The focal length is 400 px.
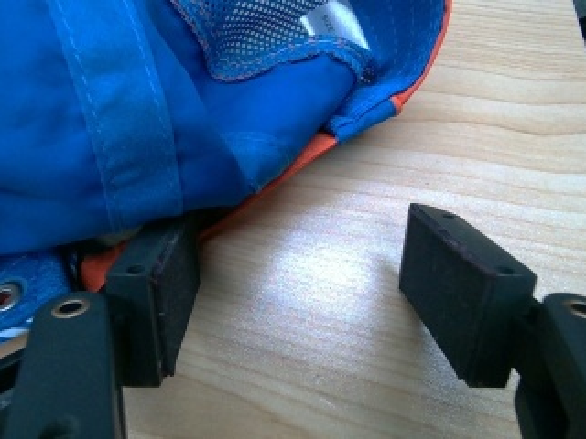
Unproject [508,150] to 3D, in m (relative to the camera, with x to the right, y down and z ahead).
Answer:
(0.078, -0.025, 0.150)

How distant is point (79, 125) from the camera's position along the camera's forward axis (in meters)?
0.079

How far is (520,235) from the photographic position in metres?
0.135

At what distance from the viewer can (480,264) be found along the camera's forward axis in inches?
2.90

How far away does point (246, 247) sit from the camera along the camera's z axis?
0.422 ft

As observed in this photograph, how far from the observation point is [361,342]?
0.117m

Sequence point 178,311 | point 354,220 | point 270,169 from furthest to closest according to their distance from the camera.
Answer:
point 354,220 > point 270,169 > point 178,311

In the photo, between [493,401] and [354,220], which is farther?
[354,220]

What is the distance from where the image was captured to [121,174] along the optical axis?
0.285ft

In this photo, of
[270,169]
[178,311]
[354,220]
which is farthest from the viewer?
[354,220]

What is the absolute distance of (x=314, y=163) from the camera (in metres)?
0.145

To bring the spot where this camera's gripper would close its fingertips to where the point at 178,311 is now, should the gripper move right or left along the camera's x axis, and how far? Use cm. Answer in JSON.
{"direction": "left", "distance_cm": 2.5}

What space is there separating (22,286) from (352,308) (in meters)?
0.089

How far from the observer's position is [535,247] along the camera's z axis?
0.133 metres

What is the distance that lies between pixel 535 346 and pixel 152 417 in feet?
0.304

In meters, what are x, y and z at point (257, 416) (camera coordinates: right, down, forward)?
(-0.010, 0.053, 0.107)

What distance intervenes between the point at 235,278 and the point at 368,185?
0.057m

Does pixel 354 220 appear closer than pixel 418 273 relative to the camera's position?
No

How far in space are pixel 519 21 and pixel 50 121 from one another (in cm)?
19.5

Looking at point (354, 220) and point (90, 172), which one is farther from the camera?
point (354, 220)

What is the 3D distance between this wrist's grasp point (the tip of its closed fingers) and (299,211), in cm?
2.5

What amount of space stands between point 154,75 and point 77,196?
0.032 meters

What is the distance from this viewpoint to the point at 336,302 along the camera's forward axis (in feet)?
0.400

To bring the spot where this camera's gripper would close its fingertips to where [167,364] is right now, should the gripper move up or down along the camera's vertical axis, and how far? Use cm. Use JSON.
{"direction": "down", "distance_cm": 2.0}

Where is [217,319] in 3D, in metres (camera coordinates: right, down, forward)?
(-0.023, 0.030, 0.118)

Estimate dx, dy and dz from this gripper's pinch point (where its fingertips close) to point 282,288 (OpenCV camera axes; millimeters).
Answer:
(-5, 15, 11)

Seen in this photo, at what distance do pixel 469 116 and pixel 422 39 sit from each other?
0.044 meters
